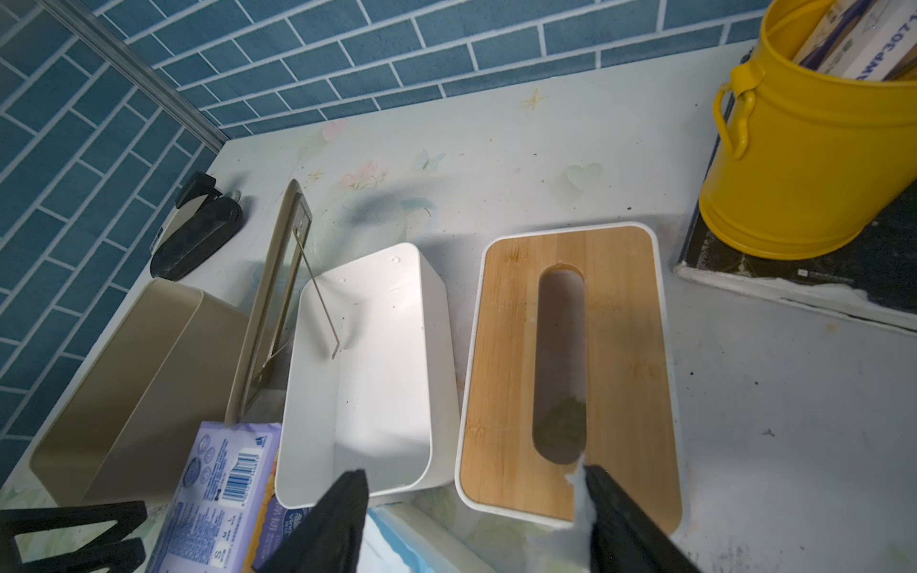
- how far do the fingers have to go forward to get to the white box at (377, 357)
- 19.5cm.
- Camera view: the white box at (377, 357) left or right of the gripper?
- Left.
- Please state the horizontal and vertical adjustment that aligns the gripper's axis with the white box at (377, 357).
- 8.7cm to the left, 10.4cm down.
